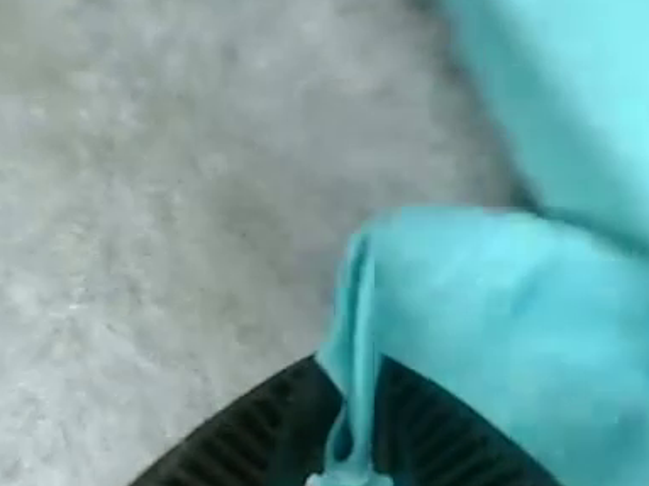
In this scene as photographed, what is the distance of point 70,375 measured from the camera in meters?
0.159

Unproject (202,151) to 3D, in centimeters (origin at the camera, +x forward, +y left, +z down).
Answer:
(13.7, 2.1, -1.6)

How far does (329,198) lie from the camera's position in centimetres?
13.9

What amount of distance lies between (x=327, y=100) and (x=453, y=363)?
0.176 feet

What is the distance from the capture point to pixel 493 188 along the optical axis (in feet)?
0.429

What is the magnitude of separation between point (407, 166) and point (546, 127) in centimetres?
2.5

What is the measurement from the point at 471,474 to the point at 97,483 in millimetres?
100

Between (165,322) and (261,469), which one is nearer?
(261,469)

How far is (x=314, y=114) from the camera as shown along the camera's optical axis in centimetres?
13.1

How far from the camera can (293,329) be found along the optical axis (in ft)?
0.505

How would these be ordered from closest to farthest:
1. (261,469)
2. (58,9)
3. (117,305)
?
(261,469), (58,9), (117,305)

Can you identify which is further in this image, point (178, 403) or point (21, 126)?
point (178, 403)

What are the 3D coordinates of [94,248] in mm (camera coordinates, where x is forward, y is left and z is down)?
(146, 42, 1)

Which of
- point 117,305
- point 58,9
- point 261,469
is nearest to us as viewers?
point 261,469

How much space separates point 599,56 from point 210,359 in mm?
94

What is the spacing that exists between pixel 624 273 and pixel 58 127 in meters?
0.101

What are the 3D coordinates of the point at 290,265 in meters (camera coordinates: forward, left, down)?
(0.147, 0.006, 0.004)

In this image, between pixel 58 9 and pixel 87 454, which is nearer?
pixel 58 9

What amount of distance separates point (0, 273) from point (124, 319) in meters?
0.023

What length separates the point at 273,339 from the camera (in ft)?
0.511

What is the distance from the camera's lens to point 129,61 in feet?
0.425

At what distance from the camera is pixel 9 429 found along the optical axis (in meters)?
0.164

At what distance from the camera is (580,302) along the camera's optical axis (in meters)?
0.136
